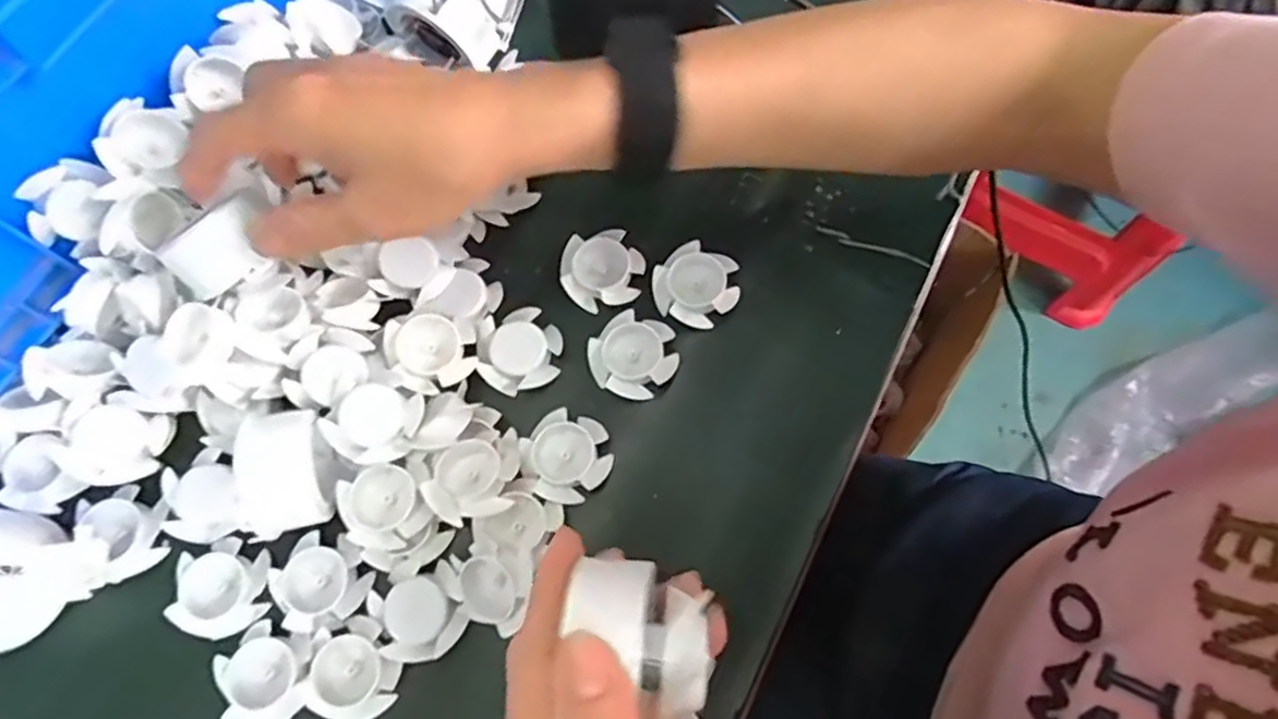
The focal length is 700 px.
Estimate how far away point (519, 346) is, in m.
0.33
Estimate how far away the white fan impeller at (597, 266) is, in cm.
34.7
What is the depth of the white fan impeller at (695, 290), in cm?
33.9
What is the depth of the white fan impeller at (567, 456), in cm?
31.7
